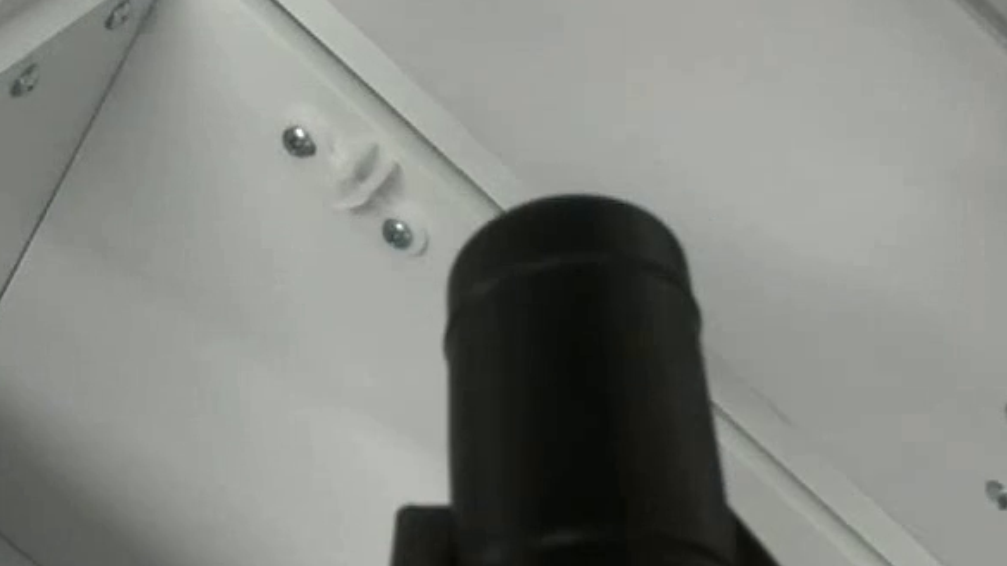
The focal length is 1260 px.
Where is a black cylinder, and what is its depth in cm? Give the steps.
Position in the image: (592, 513)
Endpoints: (456, 531), (733, 522)
Size in pixels = sqrt((733 - 456)^2 + (531 - 522)^2) = 277 px
Actual size ≈ 3.3 cm
Distance = focal length * actual size / size in pixels = 1260 * 3.3 / 277 = 15.0 cm
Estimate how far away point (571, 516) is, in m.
0.144
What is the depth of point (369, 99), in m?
0.284
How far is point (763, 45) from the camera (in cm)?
35.1
